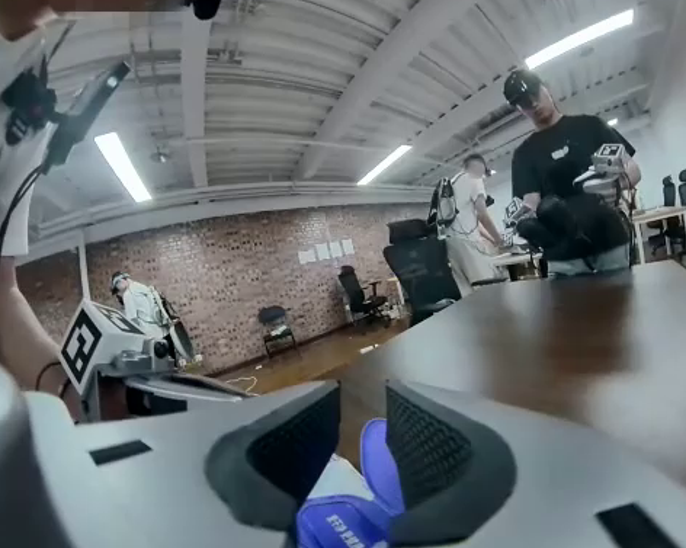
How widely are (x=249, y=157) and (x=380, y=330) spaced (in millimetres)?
3295

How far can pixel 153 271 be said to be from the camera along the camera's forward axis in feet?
8.881

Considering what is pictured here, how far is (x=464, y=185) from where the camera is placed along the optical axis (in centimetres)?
160.0

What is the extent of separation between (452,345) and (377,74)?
2341 mm

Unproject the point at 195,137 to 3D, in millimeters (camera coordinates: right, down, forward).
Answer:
(-1458, -1333, 1745)

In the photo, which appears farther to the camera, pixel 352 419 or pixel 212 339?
pixel 212 339

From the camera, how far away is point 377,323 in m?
3.813

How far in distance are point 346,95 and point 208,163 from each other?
2117mm

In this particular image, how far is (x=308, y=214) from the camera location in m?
4.031

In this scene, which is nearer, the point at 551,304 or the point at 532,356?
the point at 532,356

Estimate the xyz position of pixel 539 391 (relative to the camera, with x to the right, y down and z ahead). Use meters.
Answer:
(0.271, 0.164, 0.216)

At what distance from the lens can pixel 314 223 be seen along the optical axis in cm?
406.4

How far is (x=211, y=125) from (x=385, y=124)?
2.339m

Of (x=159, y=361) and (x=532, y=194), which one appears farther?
(x=532, y=194)

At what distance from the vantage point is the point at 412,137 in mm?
3290

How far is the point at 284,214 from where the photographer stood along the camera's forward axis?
12.491 ft

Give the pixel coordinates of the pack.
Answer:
(342, 538)

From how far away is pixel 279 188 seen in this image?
339.3 cm
